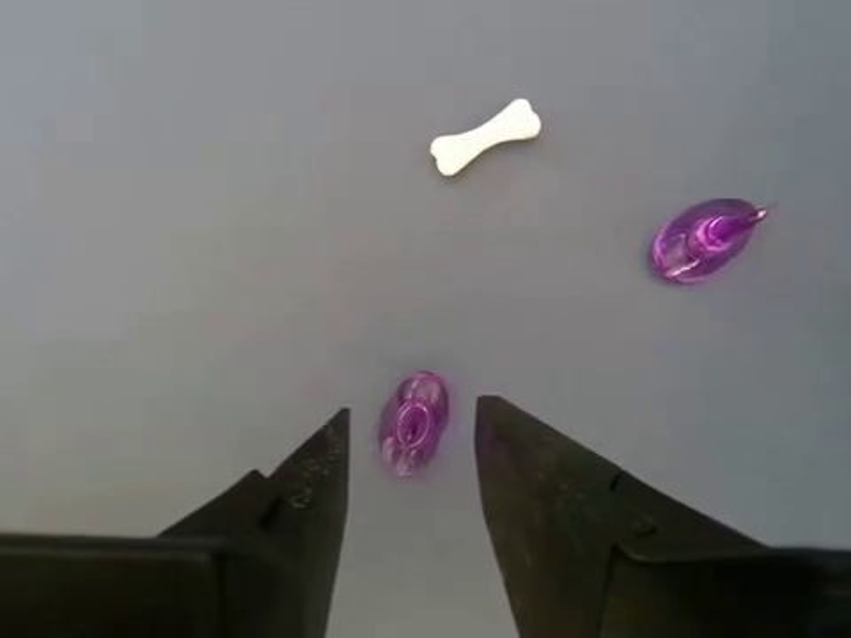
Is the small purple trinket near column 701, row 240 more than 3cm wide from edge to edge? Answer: no
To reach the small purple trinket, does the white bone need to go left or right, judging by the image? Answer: right
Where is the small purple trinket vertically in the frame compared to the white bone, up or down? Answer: down
